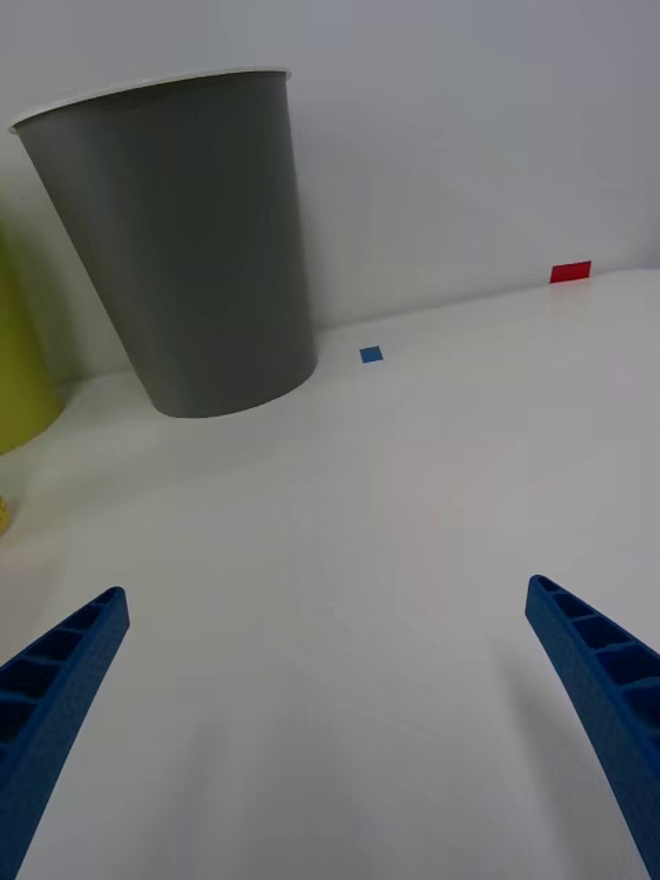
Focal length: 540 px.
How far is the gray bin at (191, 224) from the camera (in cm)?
36.6
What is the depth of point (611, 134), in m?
0.526
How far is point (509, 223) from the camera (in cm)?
55.9
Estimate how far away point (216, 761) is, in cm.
18.5
